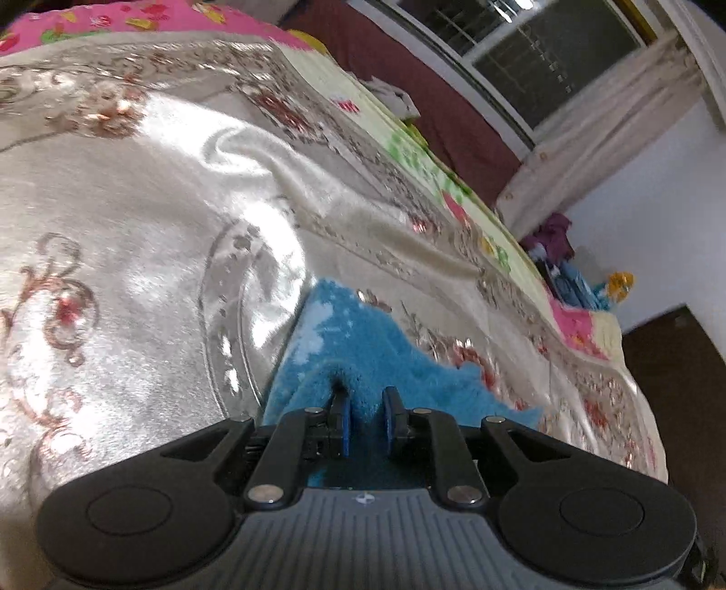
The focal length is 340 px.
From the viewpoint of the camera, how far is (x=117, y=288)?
0.450 ft

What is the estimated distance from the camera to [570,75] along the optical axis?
4.895ft

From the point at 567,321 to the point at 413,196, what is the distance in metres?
0.809

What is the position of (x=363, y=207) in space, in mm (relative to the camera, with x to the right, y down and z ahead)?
(-2, -116, 355)

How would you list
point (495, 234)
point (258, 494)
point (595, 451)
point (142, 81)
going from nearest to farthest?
point (258, 494) < point (142, 81) < point (595, 451) < point (495, 234)

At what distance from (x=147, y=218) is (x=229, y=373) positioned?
10.9cm

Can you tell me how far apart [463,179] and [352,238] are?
1.603m

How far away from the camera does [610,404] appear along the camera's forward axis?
73.7 cm

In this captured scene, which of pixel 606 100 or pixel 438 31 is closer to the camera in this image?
pixel 606 100

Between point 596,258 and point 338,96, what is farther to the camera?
point 596,258

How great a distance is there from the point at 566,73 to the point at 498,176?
100.3 centimetres

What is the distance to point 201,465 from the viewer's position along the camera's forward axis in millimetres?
65

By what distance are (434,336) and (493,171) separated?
1692mm

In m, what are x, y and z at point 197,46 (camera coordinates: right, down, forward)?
(-0.253, -0.406, 0.341)

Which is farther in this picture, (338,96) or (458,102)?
(458,102)

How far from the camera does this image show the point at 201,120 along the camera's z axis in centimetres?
23.6

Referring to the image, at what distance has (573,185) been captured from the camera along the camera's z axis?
1578mm

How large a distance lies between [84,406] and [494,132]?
6.634 feet

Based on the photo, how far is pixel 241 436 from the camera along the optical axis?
0.081 m

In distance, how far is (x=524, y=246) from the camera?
1770 millimetres

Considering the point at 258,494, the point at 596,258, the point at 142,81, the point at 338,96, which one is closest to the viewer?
the point at 258,494

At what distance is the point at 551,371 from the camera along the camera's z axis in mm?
633

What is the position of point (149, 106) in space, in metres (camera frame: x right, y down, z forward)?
(-0.185, -0.180, 0.206)
